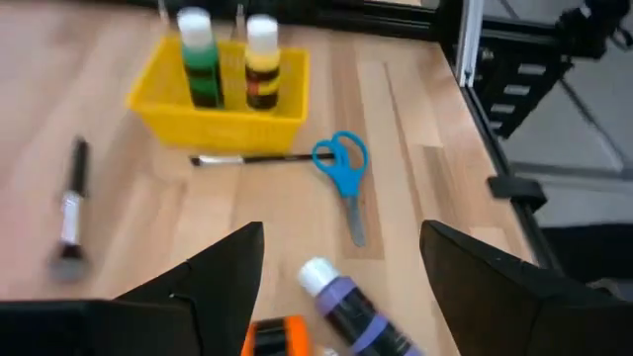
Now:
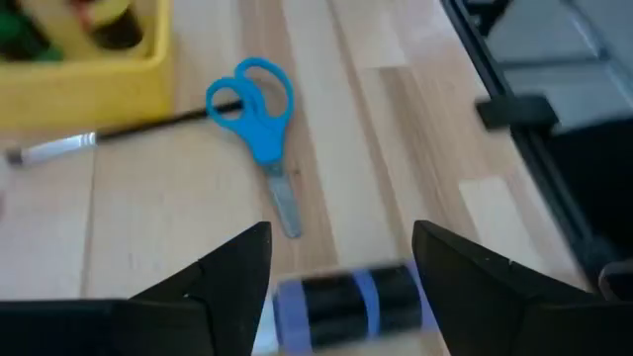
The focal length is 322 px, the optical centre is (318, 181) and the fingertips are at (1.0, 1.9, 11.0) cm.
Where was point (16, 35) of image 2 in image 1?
[214, 93]
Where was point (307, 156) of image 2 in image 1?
[371, 198]
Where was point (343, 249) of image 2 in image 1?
[390, 260]
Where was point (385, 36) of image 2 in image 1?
[428, 126]
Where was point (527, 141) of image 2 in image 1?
[523, 210]
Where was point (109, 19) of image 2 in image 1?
[267, 91]
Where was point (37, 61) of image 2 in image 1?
[216, 108]
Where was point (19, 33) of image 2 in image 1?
[215, 92]
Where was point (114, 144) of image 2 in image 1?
[252, 166]
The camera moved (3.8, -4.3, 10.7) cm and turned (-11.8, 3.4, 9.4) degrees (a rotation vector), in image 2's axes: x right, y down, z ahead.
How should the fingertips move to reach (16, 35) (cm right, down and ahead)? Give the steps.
Same point in image 1: (214, 93)
Lens distortion: small
Without the rotation = (214, 93) rotated by (11.8, -3.4, -9.4) degrees = (163, 36)
Disparity in x = 163 − 16 = 147 px
Pixels from centre = 163 − 318 = -155 px
Depth = (focal length × move right − pixels from centre × move ahead) ÷ disparity = (322 × 3.8 − (-155) × 10.7) ÷ 147 = (1223.6 − (-1658.5)) ÷ 147 = 2882.1 ÷ 147 = 19.6 cm
Right of the camera ≈ -18.6 cm
Down from the camera ≈ -9.0 cm
From the fingertips = (right, down, depth) − fingertips = (-18.6, -9.0, 19.6) − (1.0, 1.9, 11.0) = (-19.6, -10.9, 8.6) cm
Is that point where the fingertips would close? no
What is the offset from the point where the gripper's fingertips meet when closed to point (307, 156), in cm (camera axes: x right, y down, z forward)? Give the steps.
Same point in image 1: (371, 198)
Lens distortion: small
Without the rotation = (371, 198) rotated by (11.8, -3.4, -9.4) degrees = (349, 124)
Disparity in x = 349 − 307 = 42 px
Pixels from centre = 349 − 318 = 31 px
Depth = (focal length × move right − pixels from centre × move ahead) ÷ disparity = (322 × 3.8 − 31 × 10.7) ÷ 42 = (1223.6 − 331.7) ÷ 42 = 891.9 ÷ 42 = 21.2 cm
Right of the camera = (x − centre x) × depth ÷ focal length = (307 − 318) × 21.2 ÷ 322 = -0.7 cm
Down from the camera = (y − centre y) × depth ÷ focal length = (156 − 181) × 21.2 ÷ 322 = -1.6 cm
From the fingertips = (right, down, depth) − fingertips = (-0.7, -1.6, 21.2) − (1.0, 1.9, 11.0) = (-1.7, -3.5, 10.2) cm
Is that point where the fingertips would close? no
